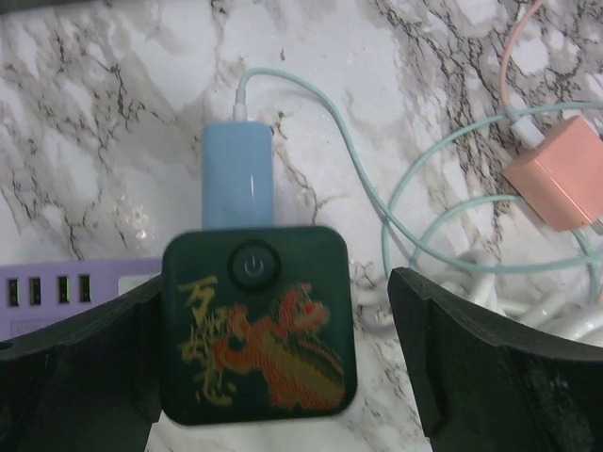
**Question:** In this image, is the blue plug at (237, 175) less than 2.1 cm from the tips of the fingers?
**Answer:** no

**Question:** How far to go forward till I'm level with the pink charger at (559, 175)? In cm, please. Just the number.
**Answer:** 5.1

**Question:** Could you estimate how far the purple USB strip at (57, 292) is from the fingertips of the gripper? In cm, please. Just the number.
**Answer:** 10.5

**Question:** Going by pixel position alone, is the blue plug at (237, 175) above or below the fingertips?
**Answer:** above

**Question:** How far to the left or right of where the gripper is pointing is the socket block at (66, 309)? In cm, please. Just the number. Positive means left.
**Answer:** +9.9

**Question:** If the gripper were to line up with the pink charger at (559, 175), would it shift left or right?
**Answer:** right

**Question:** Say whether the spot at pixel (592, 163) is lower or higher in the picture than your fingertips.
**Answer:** higher

